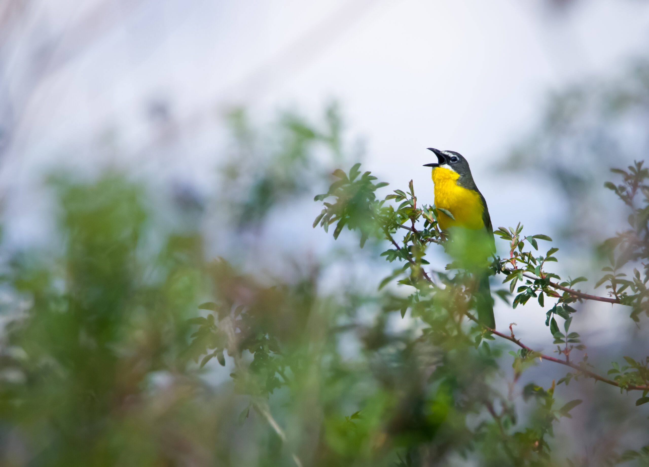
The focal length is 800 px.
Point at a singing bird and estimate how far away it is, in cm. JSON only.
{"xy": [464, 216], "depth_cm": 70.5}
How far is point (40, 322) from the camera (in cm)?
28.4
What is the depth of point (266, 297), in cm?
30.7
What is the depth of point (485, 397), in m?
0.317
